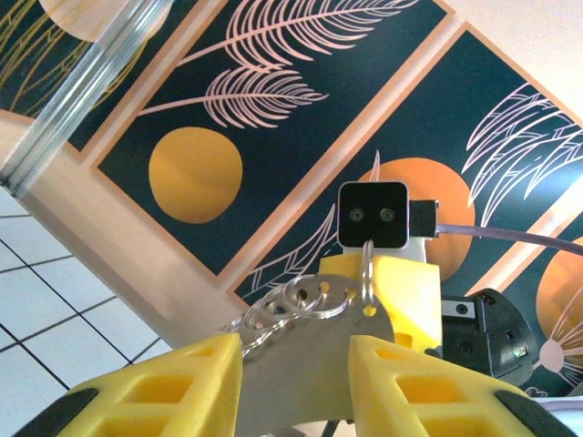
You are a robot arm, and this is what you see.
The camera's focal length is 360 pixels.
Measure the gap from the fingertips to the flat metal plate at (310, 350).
Around 0.7 in, I'd say.

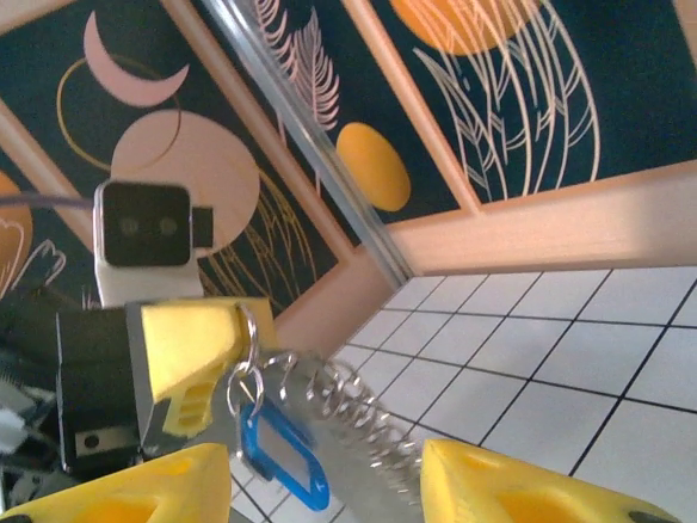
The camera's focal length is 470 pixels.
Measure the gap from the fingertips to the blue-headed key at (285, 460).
Around 2.2 in, I'd say.

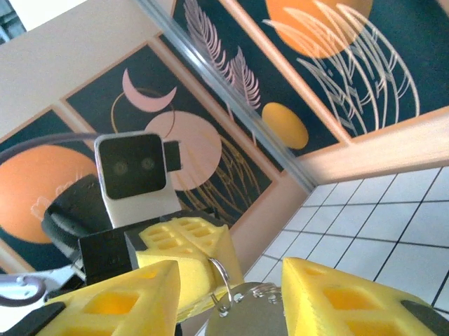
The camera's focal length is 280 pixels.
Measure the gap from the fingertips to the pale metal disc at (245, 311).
Around 1.2 in, I'd say.

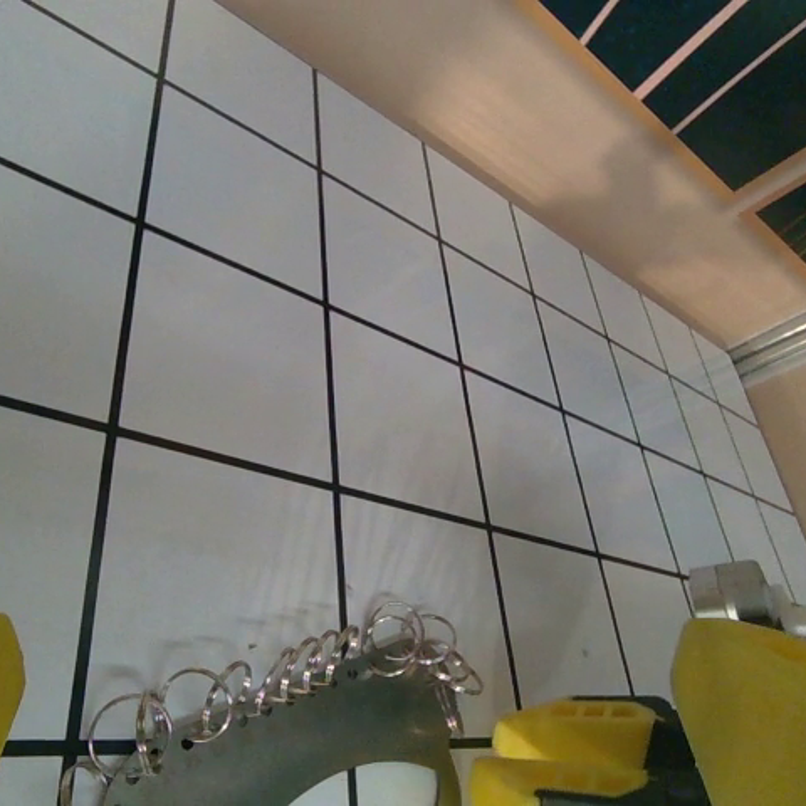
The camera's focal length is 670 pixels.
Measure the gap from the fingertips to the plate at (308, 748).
Around 6.2 in, I'd say.

